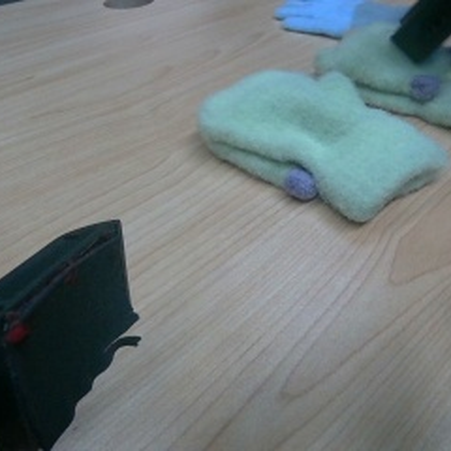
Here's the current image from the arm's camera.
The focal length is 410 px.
[request] Need the soft pale-green fleece mitten at <288, 124>'s length.
a: 17.8 centimetres
b: 10.7 centimetres
c: 6.4 centimetres
[reply] b
[request] What is the distance between the camera and the soft pale-green fleece mitten at <288, 124>?
a: 42.6 centimetres
b: 9.0 centimetres
c: 4.1 centimetres
d: 19.6 centimetres
[reply] d
